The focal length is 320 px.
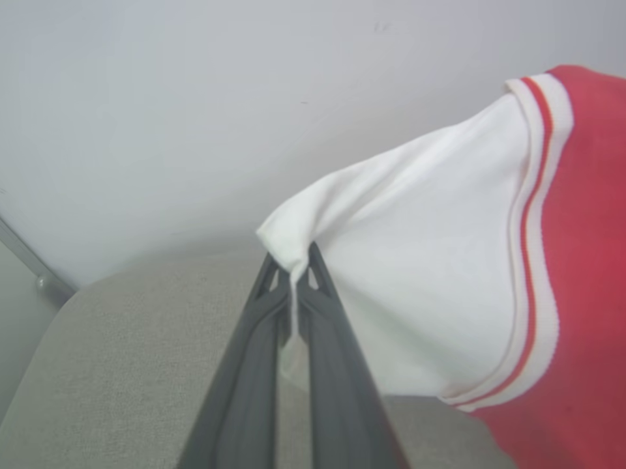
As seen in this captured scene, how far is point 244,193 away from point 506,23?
0.467 meters

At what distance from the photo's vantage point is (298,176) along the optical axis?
54.9 cm

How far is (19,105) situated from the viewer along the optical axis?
0.427 meters

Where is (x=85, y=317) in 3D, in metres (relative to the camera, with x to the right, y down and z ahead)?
(-0.299, 0.110, 0.413)

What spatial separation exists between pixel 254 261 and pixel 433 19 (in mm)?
412

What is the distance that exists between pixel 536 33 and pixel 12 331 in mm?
972

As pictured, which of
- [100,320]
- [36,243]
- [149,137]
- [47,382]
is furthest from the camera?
[36,243]

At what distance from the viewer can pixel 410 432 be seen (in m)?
0.287

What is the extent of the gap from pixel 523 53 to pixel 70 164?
0.714 metres

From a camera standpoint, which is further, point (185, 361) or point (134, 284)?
point (134, 284)

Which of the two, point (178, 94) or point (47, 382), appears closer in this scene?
point (47, 382)

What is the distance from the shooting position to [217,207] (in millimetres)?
578

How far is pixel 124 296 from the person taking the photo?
43.8cm

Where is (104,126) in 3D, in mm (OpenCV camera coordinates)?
(-311, -161, 462)

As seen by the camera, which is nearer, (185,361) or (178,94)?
(185,361)

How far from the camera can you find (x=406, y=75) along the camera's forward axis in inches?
17.96

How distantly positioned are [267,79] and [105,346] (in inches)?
15.83

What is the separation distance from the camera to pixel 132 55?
404mm

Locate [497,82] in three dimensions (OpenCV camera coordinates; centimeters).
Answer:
(27.9, -23.1, 47.3)

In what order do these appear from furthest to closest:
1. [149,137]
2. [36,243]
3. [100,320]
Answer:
1. [36,243]
2. [149,137]
3. [100,320]

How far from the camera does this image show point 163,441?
29.3 cm

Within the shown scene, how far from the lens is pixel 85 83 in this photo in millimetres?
419

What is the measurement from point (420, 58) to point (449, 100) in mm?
84
